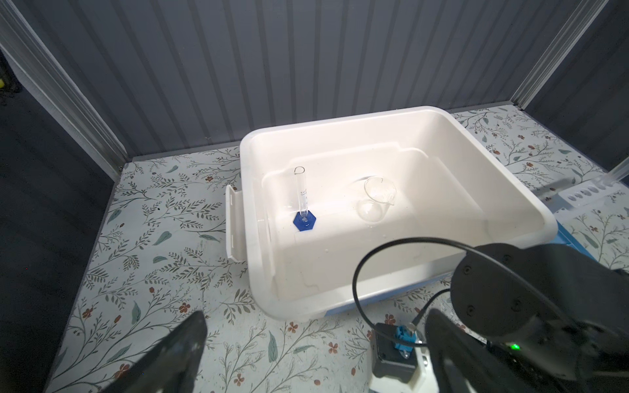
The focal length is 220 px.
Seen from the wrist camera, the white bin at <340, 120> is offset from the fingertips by 0.042m right.
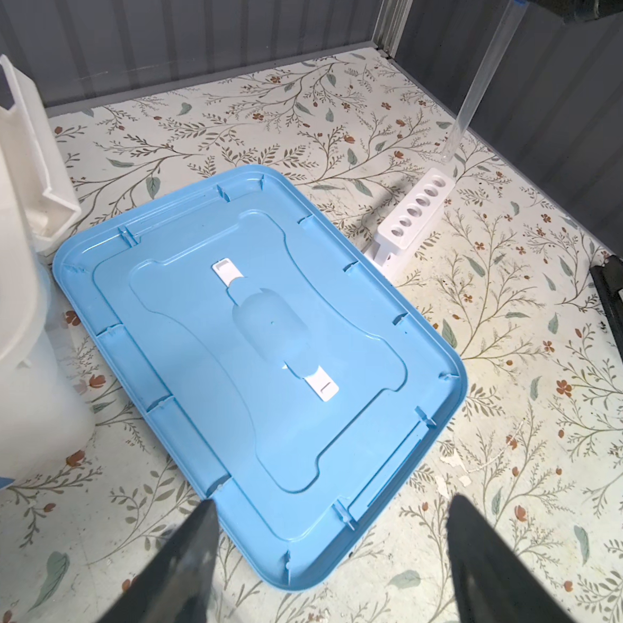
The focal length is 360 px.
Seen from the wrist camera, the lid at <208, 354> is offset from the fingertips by 0.102m left.
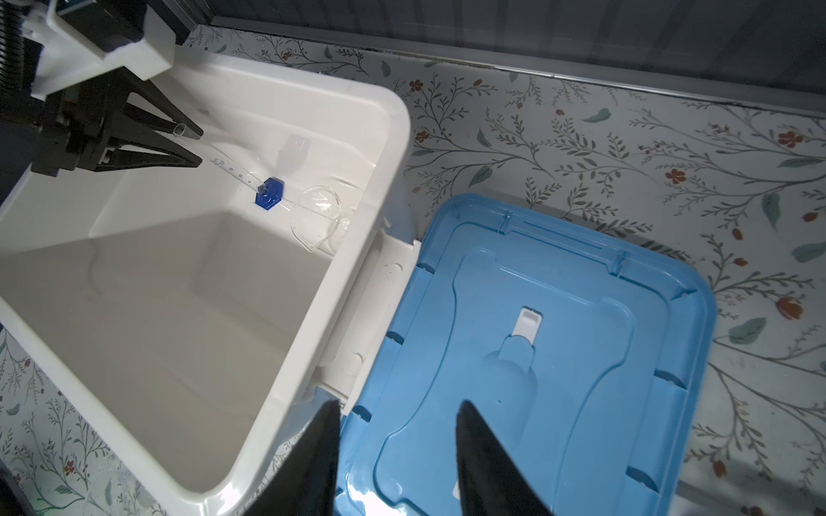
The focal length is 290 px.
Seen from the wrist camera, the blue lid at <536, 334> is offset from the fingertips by 0.130m right.
